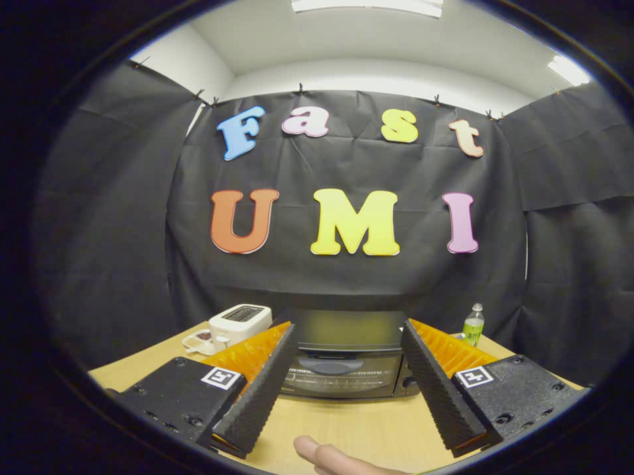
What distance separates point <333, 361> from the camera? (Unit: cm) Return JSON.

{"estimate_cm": 29.6}

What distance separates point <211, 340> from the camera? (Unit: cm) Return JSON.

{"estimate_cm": 58.6}

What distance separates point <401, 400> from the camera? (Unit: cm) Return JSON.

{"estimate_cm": 29.7}

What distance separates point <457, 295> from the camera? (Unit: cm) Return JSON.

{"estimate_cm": 71.2}

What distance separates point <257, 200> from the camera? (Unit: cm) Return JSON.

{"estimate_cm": 90.2}

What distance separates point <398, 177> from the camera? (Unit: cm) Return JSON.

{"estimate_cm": 87.4}

